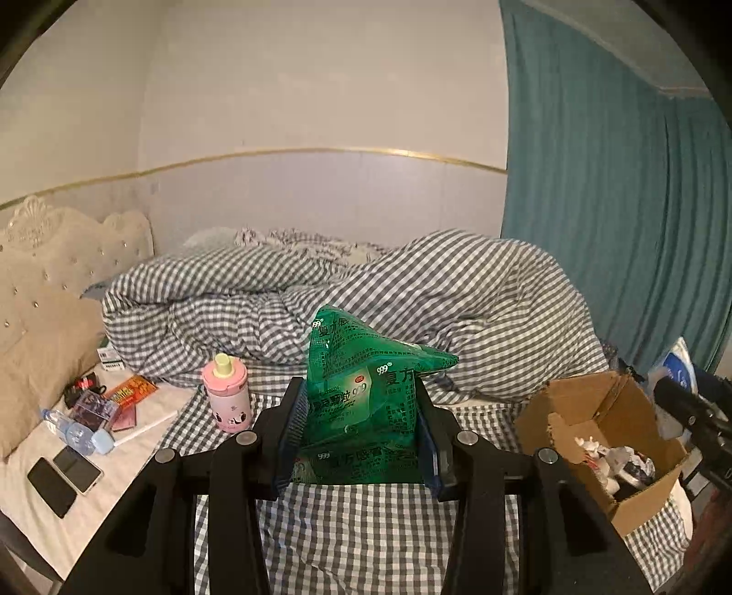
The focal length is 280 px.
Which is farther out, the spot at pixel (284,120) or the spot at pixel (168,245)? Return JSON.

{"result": "spot at pixel (168,245)"}

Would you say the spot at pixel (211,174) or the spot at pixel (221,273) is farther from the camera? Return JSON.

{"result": "spot at pixel (211,174)"}

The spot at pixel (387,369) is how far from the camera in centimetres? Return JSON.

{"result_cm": 9.7}

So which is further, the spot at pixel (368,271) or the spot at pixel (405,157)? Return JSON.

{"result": "spot at pixel (405,157)"}

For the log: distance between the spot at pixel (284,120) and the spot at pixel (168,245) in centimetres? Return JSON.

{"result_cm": 96.3}

